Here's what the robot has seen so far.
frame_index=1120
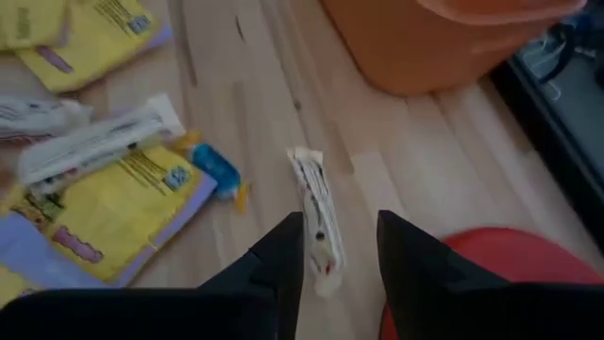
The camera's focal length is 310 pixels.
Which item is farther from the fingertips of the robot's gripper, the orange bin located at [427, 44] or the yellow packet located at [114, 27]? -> The yellow packet
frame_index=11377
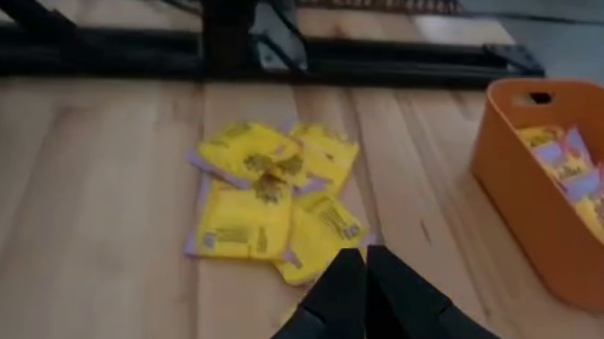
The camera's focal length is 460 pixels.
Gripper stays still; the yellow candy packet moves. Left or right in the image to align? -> Right
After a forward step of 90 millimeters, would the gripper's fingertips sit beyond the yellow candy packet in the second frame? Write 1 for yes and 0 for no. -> 0
